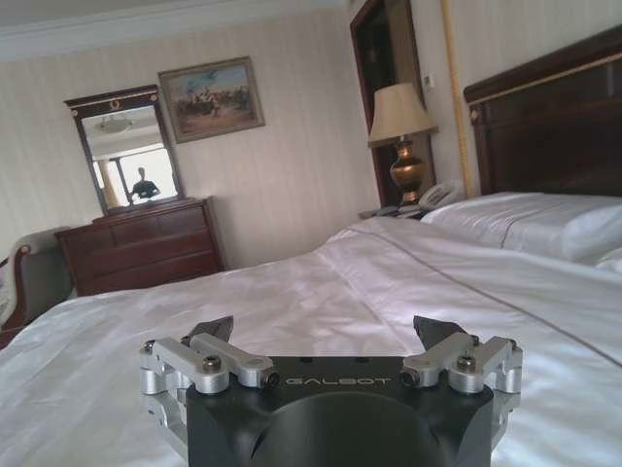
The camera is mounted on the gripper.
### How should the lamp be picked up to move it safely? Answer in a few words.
Grip the base, not the shade.

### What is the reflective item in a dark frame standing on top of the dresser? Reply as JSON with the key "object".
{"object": "mirror"}

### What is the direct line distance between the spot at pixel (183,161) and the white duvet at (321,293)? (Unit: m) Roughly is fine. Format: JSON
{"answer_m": 2.7}

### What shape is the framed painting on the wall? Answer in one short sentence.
The painting is rectangular.

